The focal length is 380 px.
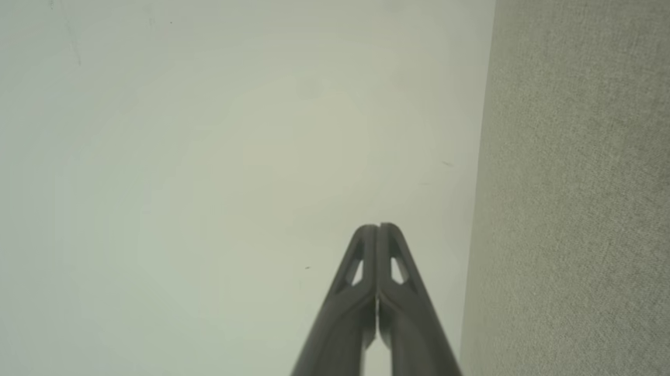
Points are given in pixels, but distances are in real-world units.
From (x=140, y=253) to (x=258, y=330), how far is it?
242 mm

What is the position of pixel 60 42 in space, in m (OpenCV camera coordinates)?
(-0.353, -0.188, 0.558)

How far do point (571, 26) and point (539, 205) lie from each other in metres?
0.120

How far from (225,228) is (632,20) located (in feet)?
1.929

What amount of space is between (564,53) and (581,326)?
0.172 meters

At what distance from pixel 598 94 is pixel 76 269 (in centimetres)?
78.6

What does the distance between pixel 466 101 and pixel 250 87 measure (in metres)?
0.301

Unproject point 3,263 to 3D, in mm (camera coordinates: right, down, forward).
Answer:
(-532, 124, 666)

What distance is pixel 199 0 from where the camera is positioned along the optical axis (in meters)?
0.522

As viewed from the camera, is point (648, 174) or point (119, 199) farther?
point (119, 199)

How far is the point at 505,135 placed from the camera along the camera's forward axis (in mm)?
336

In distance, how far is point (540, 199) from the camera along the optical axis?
261 mm

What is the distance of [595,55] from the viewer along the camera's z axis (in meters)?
0.196

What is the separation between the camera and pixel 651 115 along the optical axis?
6.01 inches

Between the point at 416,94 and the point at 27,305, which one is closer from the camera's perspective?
the point at 416,94

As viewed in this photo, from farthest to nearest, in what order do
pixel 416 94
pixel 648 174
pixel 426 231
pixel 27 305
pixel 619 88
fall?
1. pixel 27 305
2. pixel 426 231
3. pixel 416 94
4. pixel 619 88
5. pixel 648 174

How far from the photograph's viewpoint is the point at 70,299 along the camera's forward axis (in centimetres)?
71.6

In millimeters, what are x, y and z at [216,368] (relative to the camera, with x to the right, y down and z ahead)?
(-234, 361, 762)

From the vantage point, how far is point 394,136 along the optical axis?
1.845 feet

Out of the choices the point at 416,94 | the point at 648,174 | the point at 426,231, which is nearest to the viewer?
the point at 648,174

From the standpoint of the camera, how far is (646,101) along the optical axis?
157 mm

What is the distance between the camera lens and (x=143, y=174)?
0.618 metres
